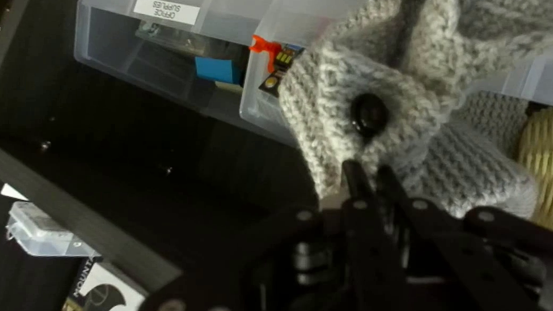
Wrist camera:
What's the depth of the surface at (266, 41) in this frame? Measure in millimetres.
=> 287
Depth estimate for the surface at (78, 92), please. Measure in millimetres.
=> 506
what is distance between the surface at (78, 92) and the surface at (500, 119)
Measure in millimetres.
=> 478
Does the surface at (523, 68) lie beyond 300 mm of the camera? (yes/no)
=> no
